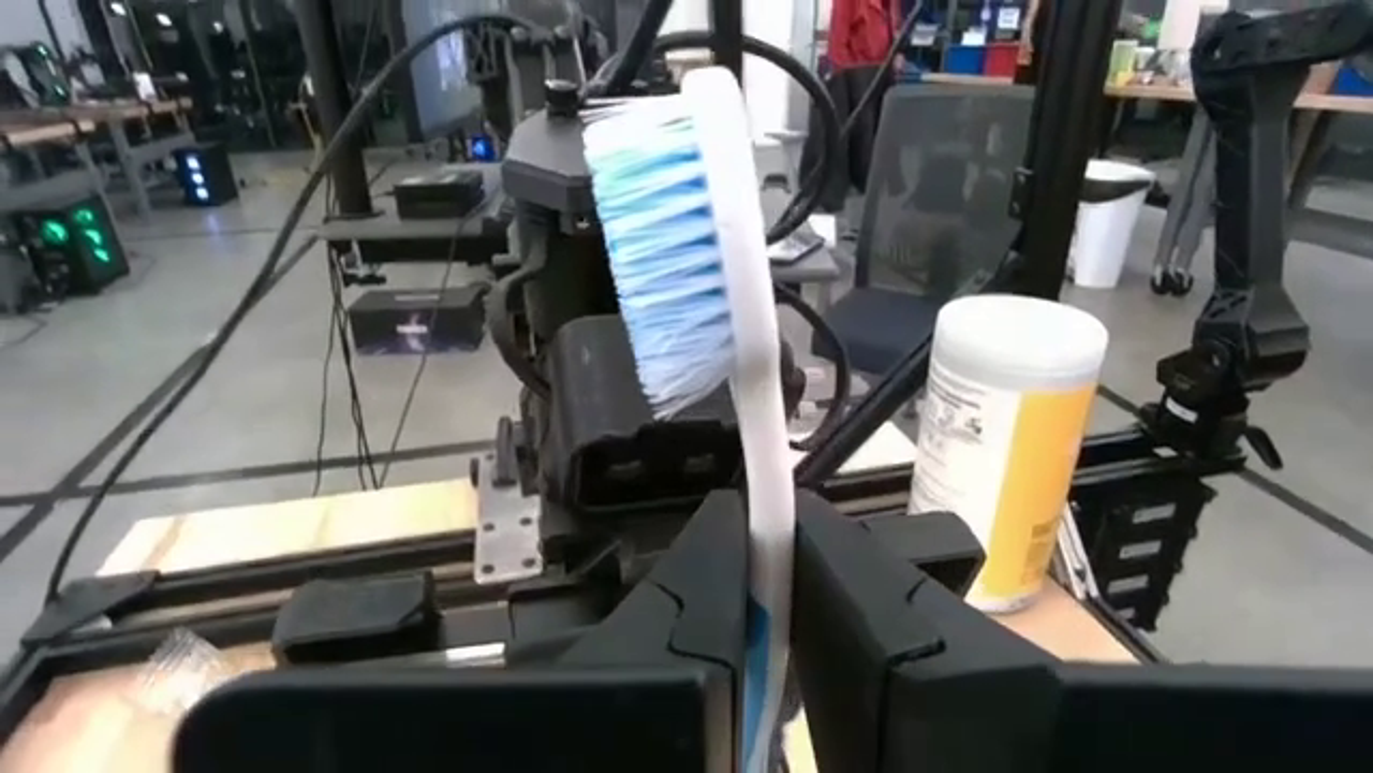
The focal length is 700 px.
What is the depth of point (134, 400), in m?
2.683
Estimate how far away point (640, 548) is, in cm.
18.8
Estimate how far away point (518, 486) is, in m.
0.619
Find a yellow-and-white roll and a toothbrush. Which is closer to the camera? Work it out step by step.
Yellow-and-white roll: pixel (1017, 357), depth ≈ 42.9 cm
Toothbrush: pixel (670, 142), depth ≈ 8.1 cm
Compare the depths: 8.1 < 42.9
Closer to the camera: toothbrush
